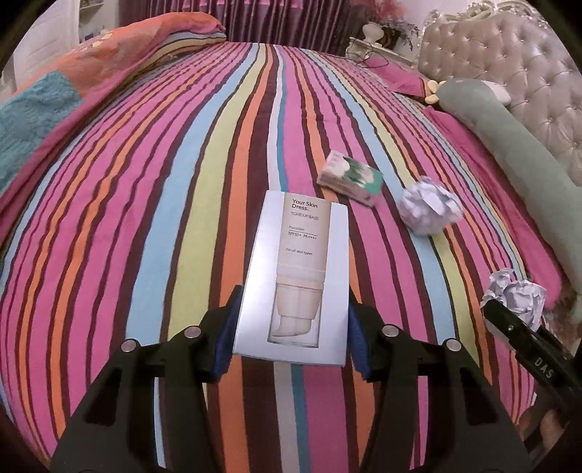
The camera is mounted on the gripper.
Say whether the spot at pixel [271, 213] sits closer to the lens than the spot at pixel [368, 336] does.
No.
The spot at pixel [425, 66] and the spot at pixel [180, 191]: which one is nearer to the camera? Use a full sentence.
Between the spot at pixel [425, 66] and the spot at pixel [180, 191], the one closer to the camera is the spot at pixel [180, 191].
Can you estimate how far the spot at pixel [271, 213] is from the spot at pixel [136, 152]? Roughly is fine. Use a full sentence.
The vector from the spot at pixel [136, 152] to the spot at pixel [271, 213] has a length of 10 inches.
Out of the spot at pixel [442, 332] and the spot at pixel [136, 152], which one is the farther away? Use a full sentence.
Given the spot at pixel [442, 332] and the spot at pixel [136, 152], the farther one from the lens is the spot at pixel [136, 152].
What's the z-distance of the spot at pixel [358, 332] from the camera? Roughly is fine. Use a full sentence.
Relative to the camera, the spot at pixel [358, 332] sits at a depth of 3 inches.
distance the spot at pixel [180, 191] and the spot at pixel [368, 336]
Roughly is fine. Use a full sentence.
The distance of the spot at pixel [180, 191] from the spot at pixel [368, 336] is about 8 inches.
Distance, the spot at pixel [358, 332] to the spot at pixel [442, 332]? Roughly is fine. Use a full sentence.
distance from the spot at pixel [358, 332] to the spot at pixel [442, 332] is roughly 7 inches
